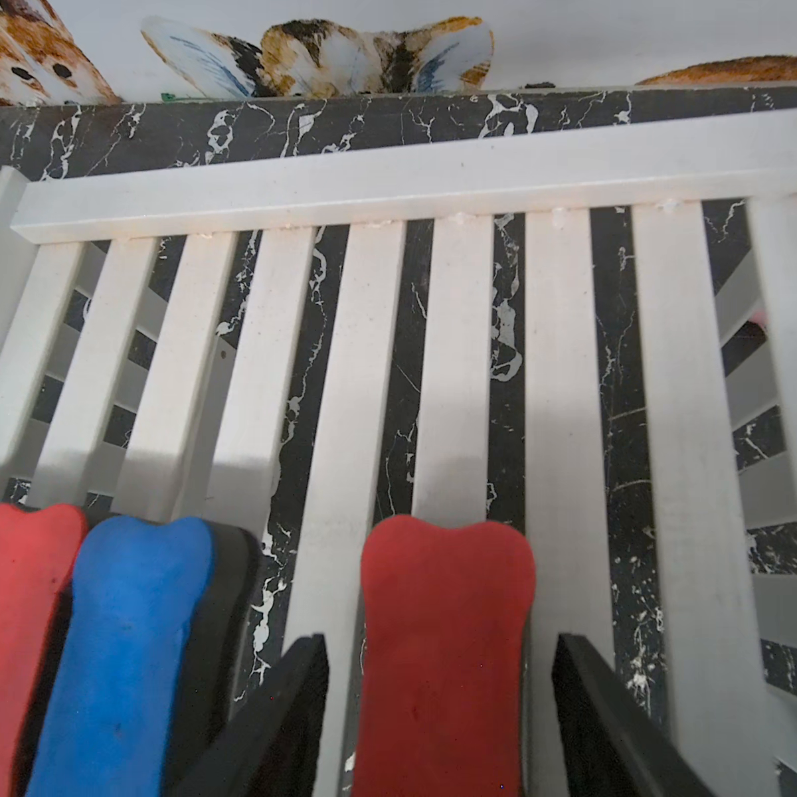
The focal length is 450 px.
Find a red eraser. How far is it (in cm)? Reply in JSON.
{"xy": [447, 572], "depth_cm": 9.6}
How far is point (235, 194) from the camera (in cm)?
15.6
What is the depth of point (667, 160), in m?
0.131
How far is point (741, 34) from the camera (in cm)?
30.6
